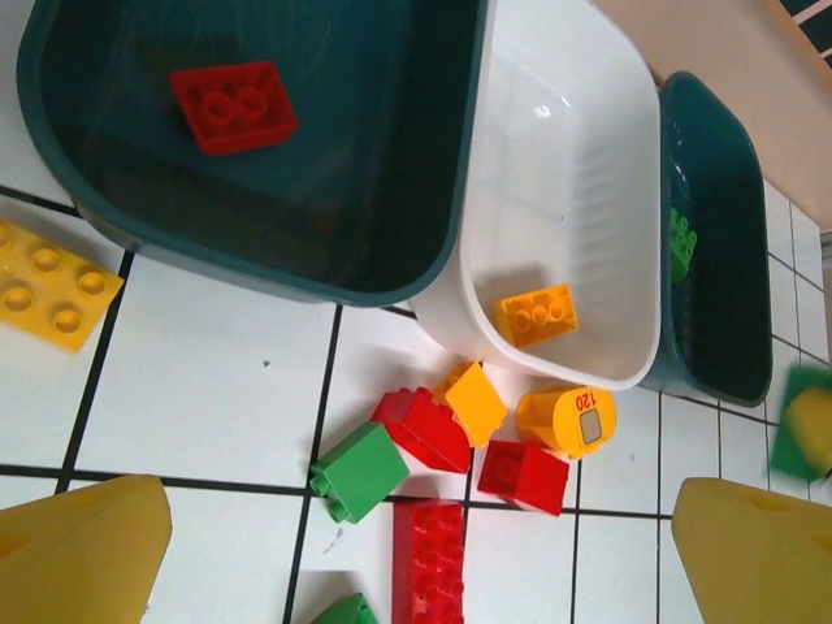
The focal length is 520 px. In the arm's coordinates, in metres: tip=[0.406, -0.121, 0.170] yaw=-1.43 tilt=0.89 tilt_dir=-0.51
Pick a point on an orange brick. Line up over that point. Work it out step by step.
Orange brick: pixel (536, 316)
Spot straight below the gripper: (198, 457)
Error right in the image ~ 0.191 m
Error up in the image ~ 0.081 m
Image right, in the arm's axes = (cos(yaw), sin(yaw)) = (cos(-1.43), sin(-1.43)) = (0.140, -0.990)
Image up, in the arm's axes = (-sin(yaw), cos(yaw)) = (0.990, 0.140)
Move = error right * image right + error up * image up = 0.191 * (0.140, -0.990) + 0.081 * (0.990, 0.140) = (0.107, -0.178) m
Goal = tip + move = (0.406, -0.121) + (0.107, -0.178) = (0.513, -0.299) m
Distance to move = sqrt(0.107**2 + (-0.178)**2) = 0.208 m
Lined up to begin with (within 0.02 m)? 0.208 >= 0.02, so no
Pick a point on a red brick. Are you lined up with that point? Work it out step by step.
Red brick: pixel (235, 107)
Spot straight below the gripper: (198, 457)
Error right in the image ~ -0.004 m
Error up in the image ~ 0.151 m
Image right, in the arm's axes = (cos(yaw), sin(yaw)) = (cos(-1.43), sin(-1.43)) = (0.140, -0.990)
Image up, in the arm's axes = (-sin(yaw), cos(yaw)) = (0.990, 0.140)
Move = error right * image right + error up * image up = -0.004 * (0.140, -0.990) + 0.151 * (0.990, 0.140) = (0.149, 0.025) m
Goal = tip + move = (0.406, -0.121) + (0.149, 0.025) = (0.555, -0.096) m
Distance to move = sqrt(0.149**2 + 0.025**2) = 0.151 m
Lined up (within 0.02 m)? 0.151 >= 0.02, so no
